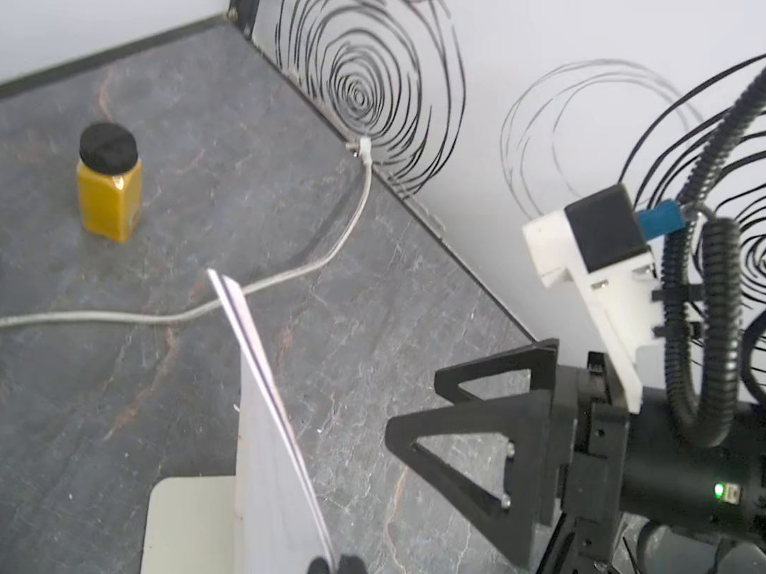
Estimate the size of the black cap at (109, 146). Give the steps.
Real size ≈ 4.2 cm
Edge pixels: (109, 122), (109, 175)
Size in the image = 175 − 122 = 53 px
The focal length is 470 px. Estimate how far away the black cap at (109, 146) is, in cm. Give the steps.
Distance = focal length × real size ÷ size in the image = 470 × 4.2 ÷ 53 = 37.2 cm
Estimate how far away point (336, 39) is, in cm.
63.8
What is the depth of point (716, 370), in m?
0.159
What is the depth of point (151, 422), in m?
0.406
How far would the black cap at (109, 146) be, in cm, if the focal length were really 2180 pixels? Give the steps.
Distance = focal length × real size ÷ size in the image = 2180 × 4.2 ÷ 53 = 172.8 cm
